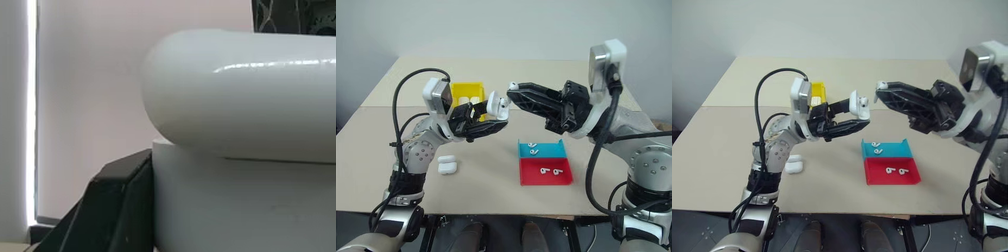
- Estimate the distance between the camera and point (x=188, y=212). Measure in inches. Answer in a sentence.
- That's 3.6 in.
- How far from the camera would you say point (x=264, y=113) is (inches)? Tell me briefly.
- Maybe 2.9 in.
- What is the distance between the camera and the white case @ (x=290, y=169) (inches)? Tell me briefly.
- Close to 3.4 in.
